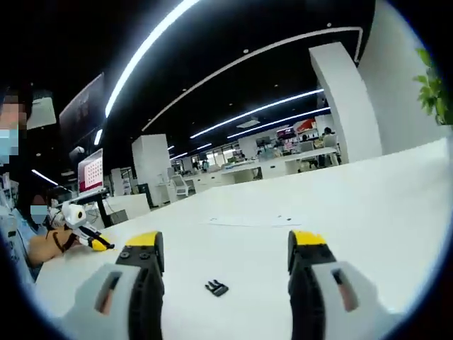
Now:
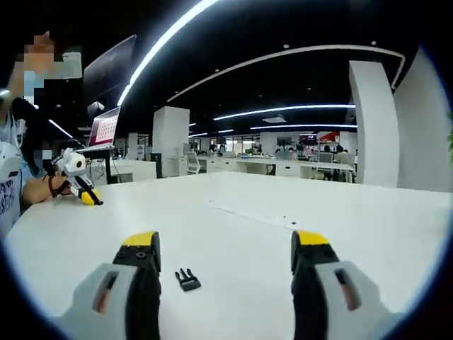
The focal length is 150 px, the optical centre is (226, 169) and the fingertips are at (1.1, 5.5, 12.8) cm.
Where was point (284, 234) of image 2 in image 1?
[282, 233]
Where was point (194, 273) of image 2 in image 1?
[220, 282]
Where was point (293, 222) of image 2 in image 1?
[288, 218]
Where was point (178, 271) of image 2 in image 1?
[207, 284]
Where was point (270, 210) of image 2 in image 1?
[264, 213]
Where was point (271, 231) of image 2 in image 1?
[269, 232]
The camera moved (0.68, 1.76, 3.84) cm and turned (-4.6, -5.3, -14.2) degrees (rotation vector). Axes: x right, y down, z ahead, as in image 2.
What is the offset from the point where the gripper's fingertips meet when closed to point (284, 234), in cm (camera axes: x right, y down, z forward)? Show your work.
In image 1: (282, 233)
Lens distortion: too large to triangulate
Depth ≈ 21.9 cm
Right of the camera ≈ 9.8 cm
Down from the camera ≈ 11.0 cm
Offset = (right, down, depth) - fingertips = (9.8, 11.0, 21.9) - (1.1, 5.5, 12.8) = (8.7, 5.5, 9.1) cm
Between the fingers? no
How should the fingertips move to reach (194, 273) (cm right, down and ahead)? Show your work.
In image 1: (220, 282)
Lens distortion: too large to triangulate
Depth ≈ 13.6 cm
Right of the camera ≈ -3.6 cm
Down from the camera ≈ 11.8 cm
Offset = (right, down, depth) - fingertips = (-3.6, 11.8, 13.6) - (1.1, 5.5, 12.8) = (-4.7, 6.3, 0.8) cm
Between the fingers? no
